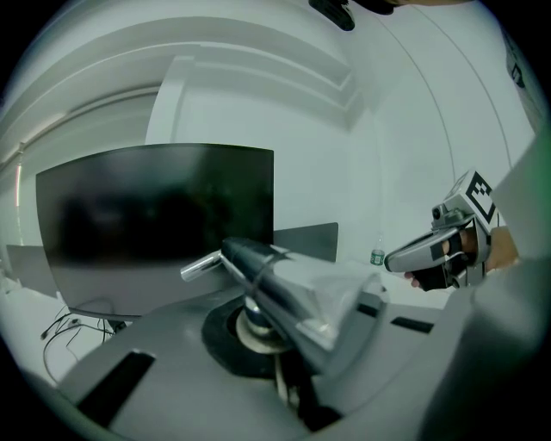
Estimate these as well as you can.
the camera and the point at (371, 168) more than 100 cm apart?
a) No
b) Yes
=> a
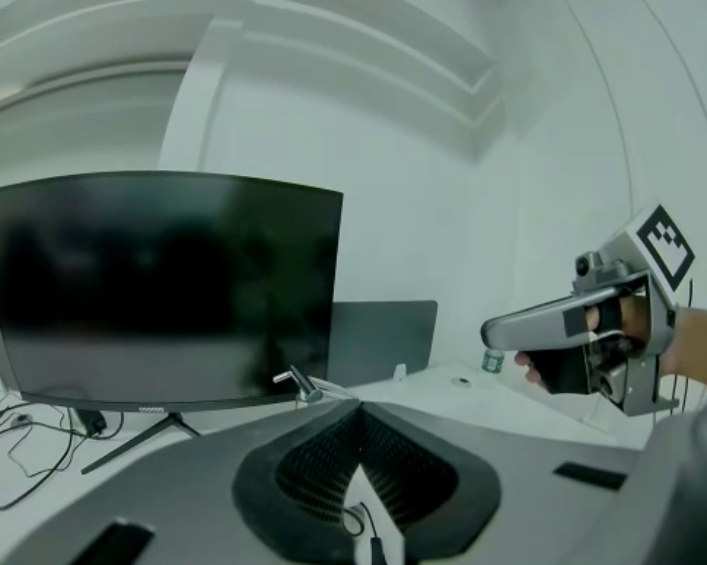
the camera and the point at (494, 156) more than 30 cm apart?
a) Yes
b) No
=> a
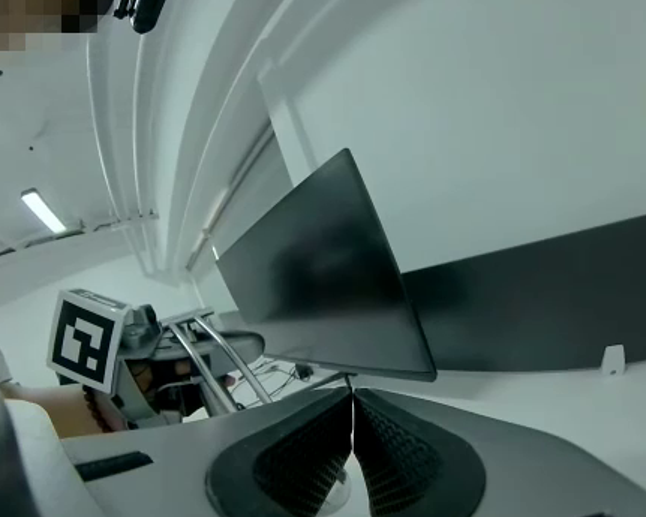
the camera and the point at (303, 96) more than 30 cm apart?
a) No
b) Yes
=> b
